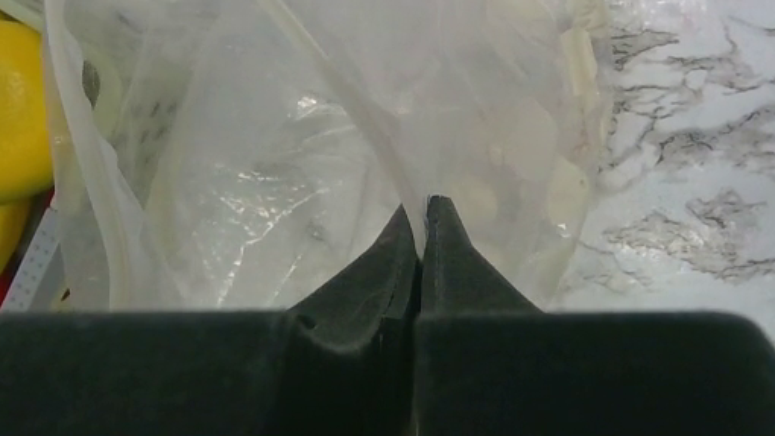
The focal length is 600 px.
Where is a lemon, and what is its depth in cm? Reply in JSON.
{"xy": [5, 131], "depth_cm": 21.5}
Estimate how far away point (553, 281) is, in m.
0.295
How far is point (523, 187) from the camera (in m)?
0.294
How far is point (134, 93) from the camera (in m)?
0.287
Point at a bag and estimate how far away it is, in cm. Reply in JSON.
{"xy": [325, 40], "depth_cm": 30.8}
